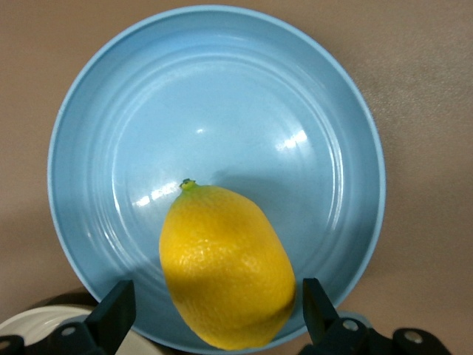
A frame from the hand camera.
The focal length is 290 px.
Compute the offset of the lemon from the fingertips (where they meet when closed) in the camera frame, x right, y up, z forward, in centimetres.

(0.6, 2.1, -4.2)

